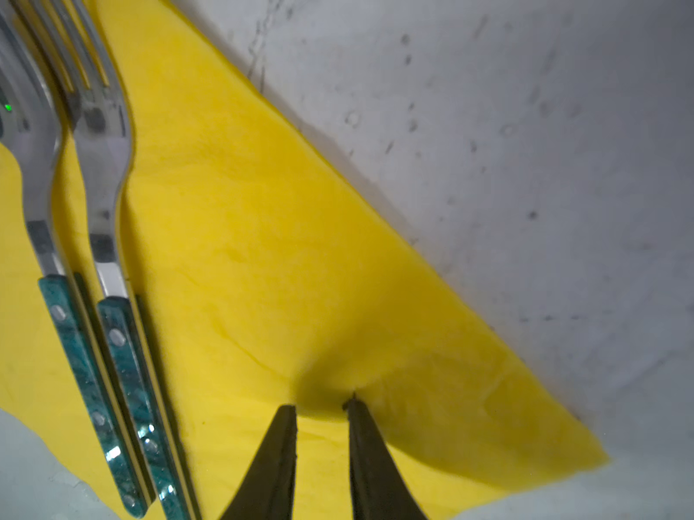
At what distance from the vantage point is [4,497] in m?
0.18

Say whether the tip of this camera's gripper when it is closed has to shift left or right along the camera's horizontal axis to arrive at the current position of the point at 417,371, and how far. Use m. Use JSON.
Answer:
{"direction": "right", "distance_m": 0.030}

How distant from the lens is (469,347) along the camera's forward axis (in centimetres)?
8.3

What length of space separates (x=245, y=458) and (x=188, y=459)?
0.03m

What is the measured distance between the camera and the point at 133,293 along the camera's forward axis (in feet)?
0.32

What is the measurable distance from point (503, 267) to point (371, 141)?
4.4 cm

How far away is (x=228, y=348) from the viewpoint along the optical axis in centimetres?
9.9

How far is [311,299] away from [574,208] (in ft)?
0.22

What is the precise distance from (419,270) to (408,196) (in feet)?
0.06

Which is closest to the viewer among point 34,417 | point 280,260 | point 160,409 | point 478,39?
point 478,39

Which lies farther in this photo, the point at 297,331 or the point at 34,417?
the point at 34,417

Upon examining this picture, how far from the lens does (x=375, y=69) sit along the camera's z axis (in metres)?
0.07

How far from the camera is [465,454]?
92 mm

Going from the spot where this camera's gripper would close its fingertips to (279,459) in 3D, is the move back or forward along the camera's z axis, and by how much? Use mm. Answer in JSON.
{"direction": "back", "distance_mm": 25}

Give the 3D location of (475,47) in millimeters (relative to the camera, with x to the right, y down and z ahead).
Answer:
(27, -42, 64)

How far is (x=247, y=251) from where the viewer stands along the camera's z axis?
0.281 ft

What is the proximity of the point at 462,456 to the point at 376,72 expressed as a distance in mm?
102

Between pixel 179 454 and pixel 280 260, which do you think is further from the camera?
pixel 179 454

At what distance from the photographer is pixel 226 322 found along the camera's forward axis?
0.10m

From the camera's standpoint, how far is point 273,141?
7.5 centimetres

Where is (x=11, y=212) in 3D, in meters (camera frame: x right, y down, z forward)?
(-0.129, -0.017, 0.099)

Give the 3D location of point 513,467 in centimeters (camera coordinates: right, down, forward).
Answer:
(4.7, 5.6, 9.1)

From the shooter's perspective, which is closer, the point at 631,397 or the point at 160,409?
the point at 631,397

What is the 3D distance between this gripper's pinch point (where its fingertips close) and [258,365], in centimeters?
2.5

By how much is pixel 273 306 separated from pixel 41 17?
0.320 ft

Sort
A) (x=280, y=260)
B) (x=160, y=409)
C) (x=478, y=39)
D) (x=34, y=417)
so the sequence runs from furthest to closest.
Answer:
(x=34, y=417) → (x=160, y=409) → (x=280, y=260) → (x=478, y=39)

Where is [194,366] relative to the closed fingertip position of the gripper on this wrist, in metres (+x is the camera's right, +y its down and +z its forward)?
(-0.047, -0.011, 0.010)
